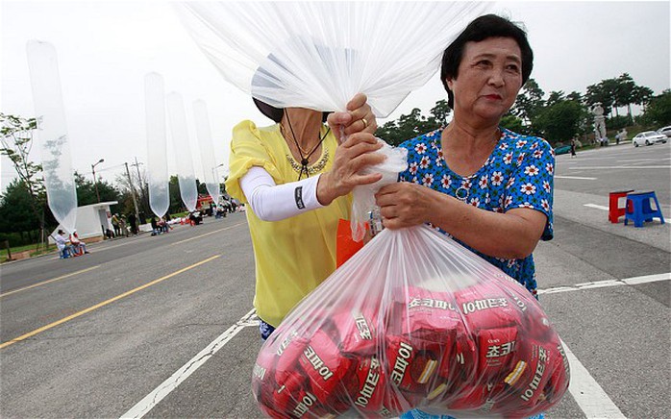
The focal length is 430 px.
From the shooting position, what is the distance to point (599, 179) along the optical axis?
46.3 ft

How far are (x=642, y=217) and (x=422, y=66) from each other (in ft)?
22.5

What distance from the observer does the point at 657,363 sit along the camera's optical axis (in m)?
2.68

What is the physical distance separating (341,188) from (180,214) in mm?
66500

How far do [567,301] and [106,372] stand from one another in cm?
423

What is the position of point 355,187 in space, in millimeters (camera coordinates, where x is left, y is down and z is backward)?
(-50, -55, -1093)

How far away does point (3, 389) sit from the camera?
3.73 meters

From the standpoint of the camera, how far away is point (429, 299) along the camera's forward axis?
1.01 metres

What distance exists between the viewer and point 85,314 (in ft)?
19.6

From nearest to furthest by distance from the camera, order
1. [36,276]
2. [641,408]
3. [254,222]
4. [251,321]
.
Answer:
[254,222]
[641,408]
[251,321]
[36,276]

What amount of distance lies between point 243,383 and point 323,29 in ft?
9.09

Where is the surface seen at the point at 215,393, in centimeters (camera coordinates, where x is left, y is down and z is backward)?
(86, 132, -307)

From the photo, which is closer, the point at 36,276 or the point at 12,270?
the point at 36,276

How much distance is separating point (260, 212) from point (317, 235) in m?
0.31

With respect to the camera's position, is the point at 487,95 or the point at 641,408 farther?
the point at 641,408

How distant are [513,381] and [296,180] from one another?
0.85m

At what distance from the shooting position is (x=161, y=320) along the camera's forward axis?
518 centimetres

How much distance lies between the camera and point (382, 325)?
1001mm

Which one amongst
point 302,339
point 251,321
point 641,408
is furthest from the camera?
point 251,321

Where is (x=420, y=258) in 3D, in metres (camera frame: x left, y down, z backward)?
(-0.23, 0.13, -1.14)

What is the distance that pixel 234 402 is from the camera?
2.90 m

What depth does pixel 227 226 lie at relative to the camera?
69.1ft

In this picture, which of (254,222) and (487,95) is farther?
(254,222)
